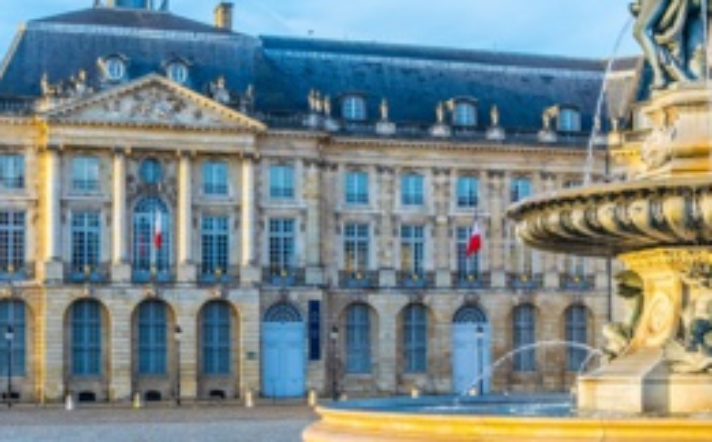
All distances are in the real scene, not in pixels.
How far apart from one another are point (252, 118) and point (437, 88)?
11.3 meters

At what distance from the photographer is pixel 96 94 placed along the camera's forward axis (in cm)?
5978

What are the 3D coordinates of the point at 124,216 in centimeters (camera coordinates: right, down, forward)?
(-959, -18, 6077)

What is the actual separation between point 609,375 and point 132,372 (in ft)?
149

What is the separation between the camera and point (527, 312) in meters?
68.4

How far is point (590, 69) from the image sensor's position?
74.1 m

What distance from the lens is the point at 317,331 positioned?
64.4 metres

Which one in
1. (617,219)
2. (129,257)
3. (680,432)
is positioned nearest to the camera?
(680,432)

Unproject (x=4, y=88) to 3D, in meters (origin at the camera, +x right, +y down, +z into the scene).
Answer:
(-14.65, -5.51, 60.99)

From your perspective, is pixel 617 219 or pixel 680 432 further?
pixel 617 219

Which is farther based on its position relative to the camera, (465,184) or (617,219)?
(465,184)

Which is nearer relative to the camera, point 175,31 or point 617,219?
point 617,219

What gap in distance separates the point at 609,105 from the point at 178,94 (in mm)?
23010

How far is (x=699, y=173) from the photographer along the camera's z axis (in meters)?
17.3

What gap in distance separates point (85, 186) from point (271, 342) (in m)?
10.6

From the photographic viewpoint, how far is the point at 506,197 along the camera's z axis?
68201 millimetres

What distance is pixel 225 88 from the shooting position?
6344 cm

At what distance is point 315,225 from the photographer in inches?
2547

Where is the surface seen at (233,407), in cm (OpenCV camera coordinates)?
(-443, 673, 5323)

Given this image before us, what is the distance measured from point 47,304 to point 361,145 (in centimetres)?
1572

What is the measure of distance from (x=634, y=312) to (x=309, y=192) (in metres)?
46.3

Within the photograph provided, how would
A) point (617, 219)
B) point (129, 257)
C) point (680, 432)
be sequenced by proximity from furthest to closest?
point (129, 257), point (617, 219), point (680, 432)

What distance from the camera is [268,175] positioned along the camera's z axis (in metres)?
64.1
